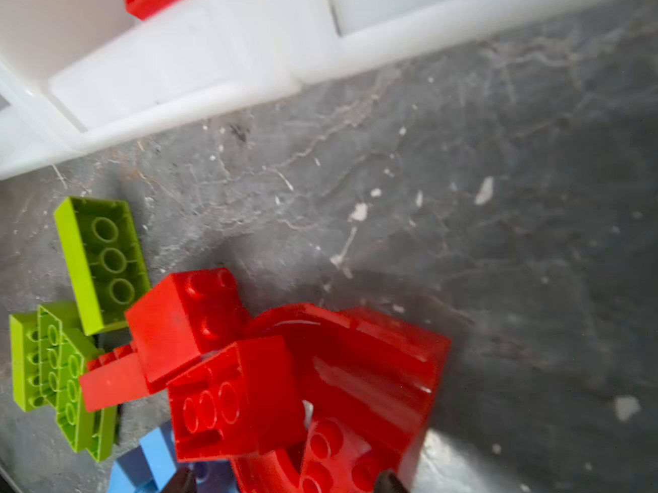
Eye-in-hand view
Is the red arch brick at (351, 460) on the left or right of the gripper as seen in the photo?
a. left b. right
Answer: b. right
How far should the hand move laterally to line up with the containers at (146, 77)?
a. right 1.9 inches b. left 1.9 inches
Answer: b. left 1.9 inches
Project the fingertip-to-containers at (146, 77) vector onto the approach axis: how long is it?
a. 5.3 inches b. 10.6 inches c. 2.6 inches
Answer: c. 2.6 inches
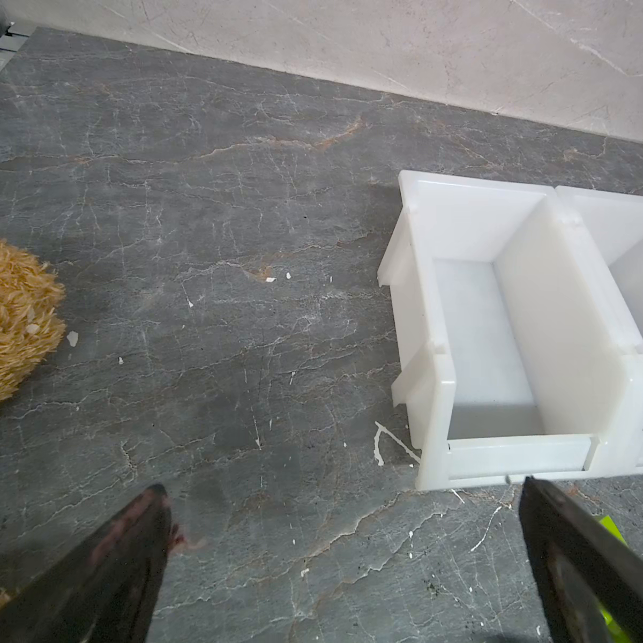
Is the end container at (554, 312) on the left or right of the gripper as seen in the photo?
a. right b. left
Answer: a. right
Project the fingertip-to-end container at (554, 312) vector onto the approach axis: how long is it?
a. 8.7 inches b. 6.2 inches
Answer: b. 6.2 inches
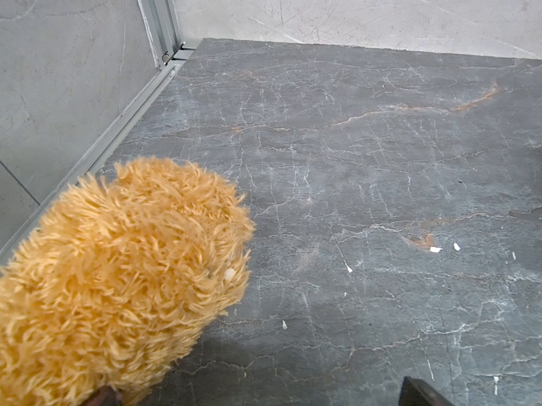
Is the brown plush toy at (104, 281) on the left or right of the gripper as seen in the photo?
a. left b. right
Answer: a. left
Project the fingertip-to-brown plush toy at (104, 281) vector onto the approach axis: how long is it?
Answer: 0.4 inches
